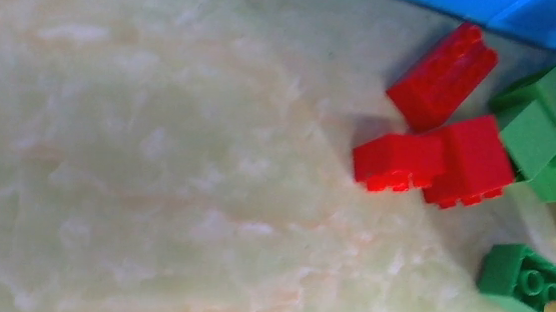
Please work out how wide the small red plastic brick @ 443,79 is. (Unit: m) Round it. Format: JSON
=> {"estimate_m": 0.03}
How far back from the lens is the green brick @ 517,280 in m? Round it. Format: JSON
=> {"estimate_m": 0.21}
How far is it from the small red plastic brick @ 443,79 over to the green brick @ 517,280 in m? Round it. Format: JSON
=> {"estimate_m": 0.12}
